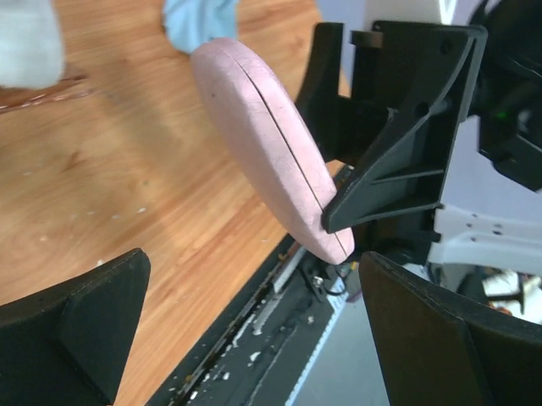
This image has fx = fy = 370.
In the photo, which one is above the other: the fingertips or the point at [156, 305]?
The fingertips

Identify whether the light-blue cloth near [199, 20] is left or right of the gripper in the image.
Left

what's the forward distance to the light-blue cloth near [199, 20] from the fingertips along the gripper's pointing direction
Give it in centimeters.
32 centimeters

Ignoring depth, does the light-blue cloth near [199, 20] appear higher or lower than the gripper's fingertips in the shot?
Higher

